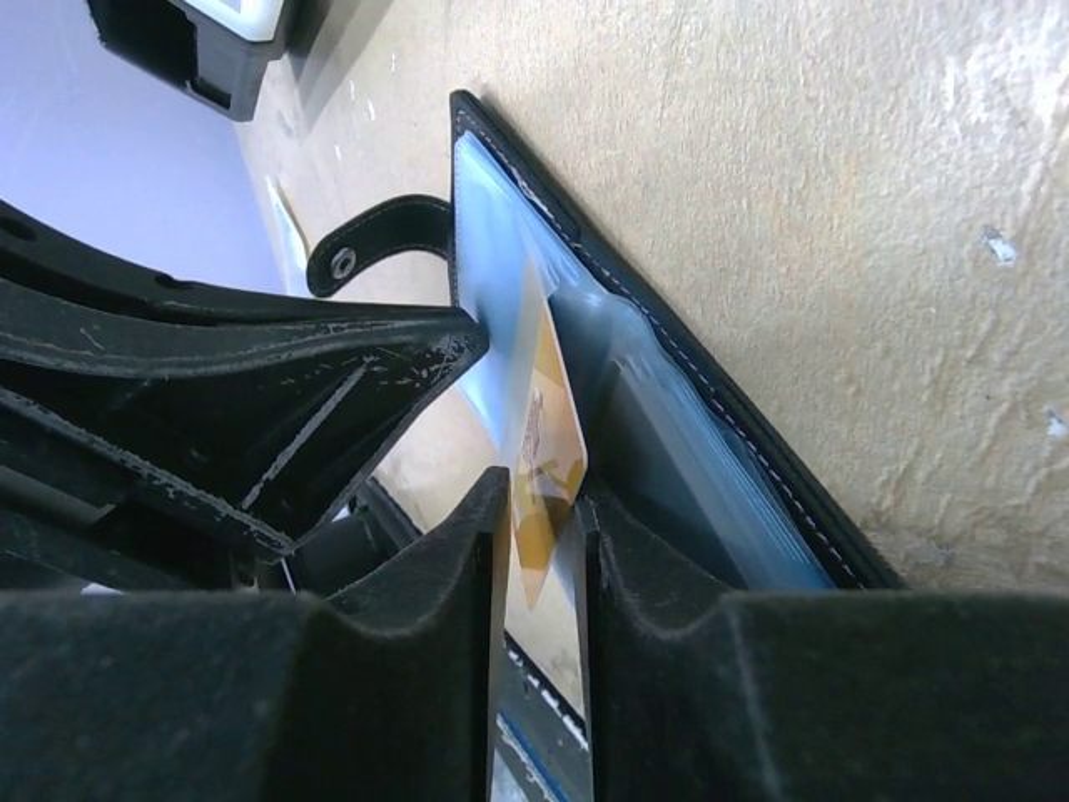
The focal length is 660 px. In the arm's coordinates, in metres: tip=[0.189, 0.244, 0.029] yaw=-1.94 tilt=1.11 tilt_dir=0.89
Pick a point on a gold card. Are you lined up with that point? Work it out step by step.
Gold card: at (552, 460)
Spot straight below the gripper: (557, 473)
Offset right in the image ≈ -0.004 m
Offset up in the image ≈ 0.001 m
Image right, in the arm's axes = (cos(yaw), sin(yaw)) = (cos(-1.94), sin(-1.94)) = (-0.361, -0.933)
Image up, in the arm's axes = (-sin(yaw), cos(yaw)) = (0.933, -0.361)
Move = offset right × image right + offset up × image up = -0.004 × (-0.361, -0.933) + 0.001 × (0.933, -0.361) = (0.002, 0.003) m
New position = tip + move = (0.189, 0.244) + (0.002, 0.003) = (0.191, 0.247) m
Distance to move = √(0.002² + 0.003²) = 0.004 m
Lined up (within 0.02 m)? 0.004 < 0.02, so yes
